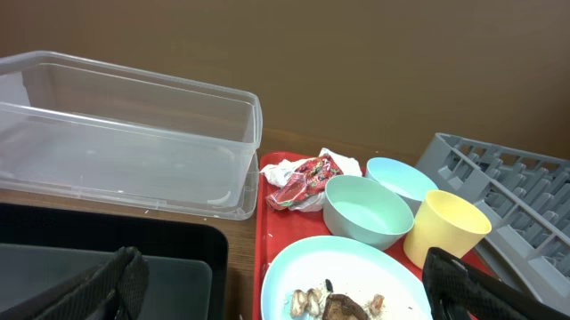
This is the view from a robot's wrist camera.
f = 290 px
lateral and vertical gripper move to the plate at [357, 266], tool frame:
8.3 cm to the right / 18.1 cm down
